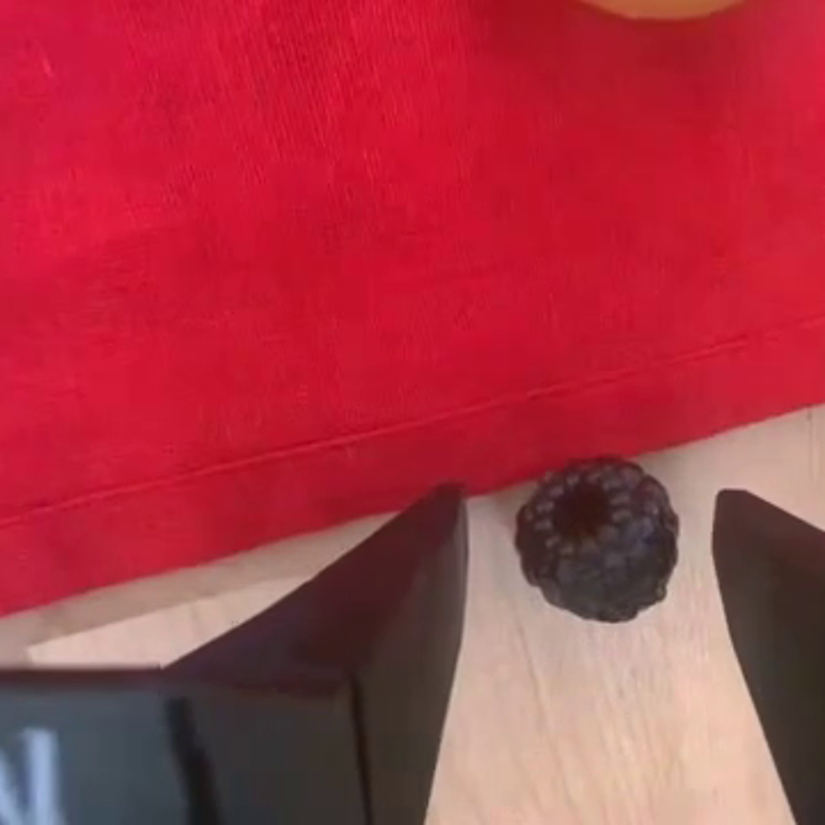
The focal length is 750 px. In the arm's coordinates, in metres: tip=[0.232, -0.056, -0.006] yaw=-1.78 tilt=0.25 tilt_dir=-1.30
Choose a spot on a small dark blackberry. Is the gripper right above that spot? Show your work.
Small dark blackberry: pixel (596, 519)
Going straight down, the gripper lands at: (595, 538)
Offset right in the picture ≈ -0.002 m
Offset up in the picture ≈ 0.006 m
Picture right, in the arm's axes = (cos(yaw), sin(yaw)) = (cos(-1.78), sin(-1.78)) = (-0.208, -0.978)
Picture up, in the arm's axes = (-sin(yaw), cos(yaw)) = (0.978, -0.208)
Move = offset right × picture right + offset up × picture up = -0.002 × (-0.208, -0.978) + 0.006 × (0.978, -0.208) = (0.006, 0.001) m
Target = tip + move = (0.232, -0.056) + (0.006, 0.001) = (0.238, -0.055) m
Distance to move = √(0.006² + 0.001²) = 0.006 m
Lined up (within 0.02 m)? 0.006 < 0.02, so yes
